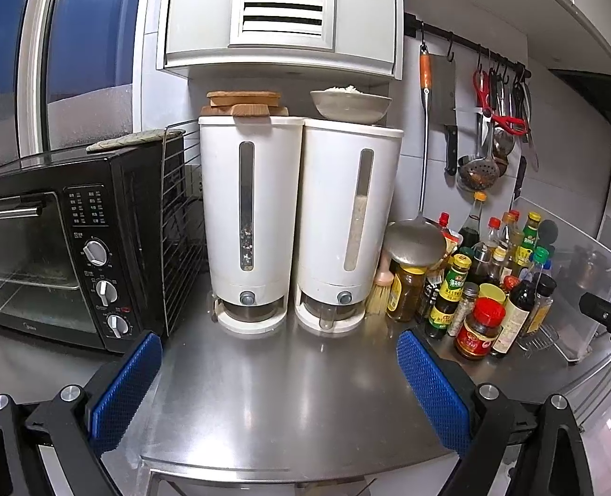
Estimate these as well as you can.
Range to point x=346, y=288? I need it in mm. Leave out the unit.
516
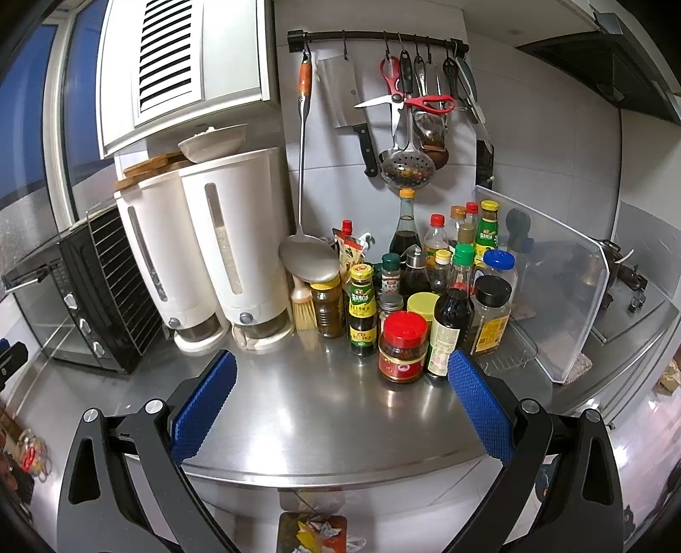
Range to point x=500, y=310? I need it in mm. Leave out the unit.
360
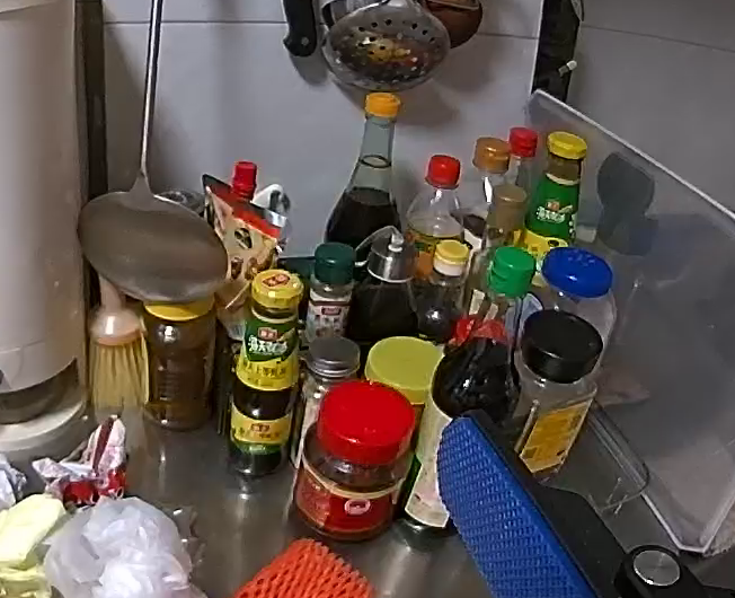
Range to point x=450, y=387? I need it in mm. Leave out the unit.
494
